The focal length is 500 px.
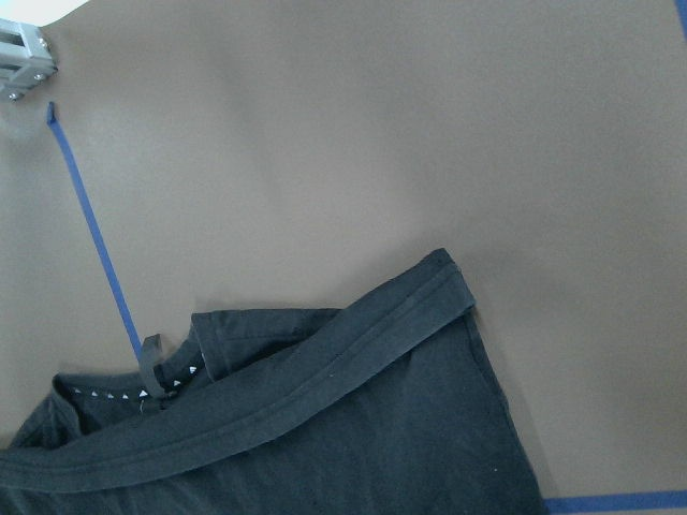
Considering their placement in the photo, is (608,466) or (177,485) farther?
(177,485)

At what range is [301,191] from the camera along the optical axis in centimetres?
31.0

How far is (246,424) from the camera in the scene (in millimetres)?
353

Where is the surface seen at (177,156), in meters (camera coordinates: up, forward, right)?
(0.069, 0.345, -0.116)

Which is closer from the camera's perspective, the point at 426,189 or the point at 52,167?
the point at 426,189

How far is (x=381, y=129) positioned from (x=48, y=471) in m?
0.438

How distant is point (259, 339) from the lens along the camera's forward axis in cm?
33.2

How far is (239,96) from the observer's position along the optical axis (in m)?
0.317

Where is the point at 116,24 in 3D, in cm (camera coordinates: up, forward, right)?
(16.2, 34.6, -16.0)

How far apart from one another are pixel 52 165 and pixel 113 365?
0.555ft

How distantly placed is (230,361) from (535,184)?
226mm

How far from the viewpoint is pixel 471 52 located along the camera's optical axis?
0.841 ft

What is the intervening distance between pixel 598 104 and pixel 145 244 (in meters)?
0.309

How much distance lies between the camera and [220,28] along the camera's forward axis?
1.030ft

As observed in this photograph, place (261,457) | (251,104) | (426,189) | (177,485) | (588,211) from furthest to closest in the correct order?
(177,485)
(261,457)
(251,104)
(426,189)
(588,211)

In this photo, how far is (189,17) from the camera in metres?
0.322

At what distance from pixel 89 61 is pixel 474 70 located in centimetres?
27.8

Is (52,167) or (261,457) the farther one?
(52,167)

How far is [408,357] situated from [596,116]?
0.528 feet

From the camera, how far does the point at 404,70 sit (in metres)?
0.272

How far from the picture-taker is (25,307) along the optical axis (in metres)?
0.444

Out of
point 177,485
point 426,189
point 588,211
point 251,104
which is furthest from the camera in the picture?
point 177,485

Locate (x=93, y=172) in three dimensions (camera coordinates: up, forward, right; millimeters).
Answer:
(64, 380, -192)
